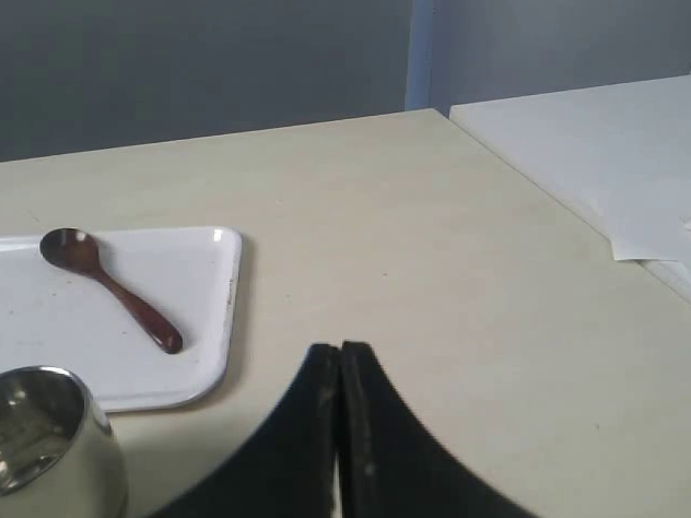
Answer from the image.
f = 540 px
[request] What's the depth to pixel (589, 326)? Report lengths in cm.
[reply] 38.1 cm
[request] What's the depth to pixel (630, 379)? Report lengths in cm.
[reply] 34.4 cm
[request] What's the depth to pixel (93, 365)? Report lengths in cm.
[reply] 35.4 cm
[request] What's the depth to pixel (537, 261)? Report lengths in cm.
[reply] 44.2 cm
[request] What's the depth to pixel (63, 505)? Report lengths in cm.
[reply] 22.5 cm
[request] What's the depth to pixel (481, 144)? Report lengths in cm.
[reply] 62.4 cm
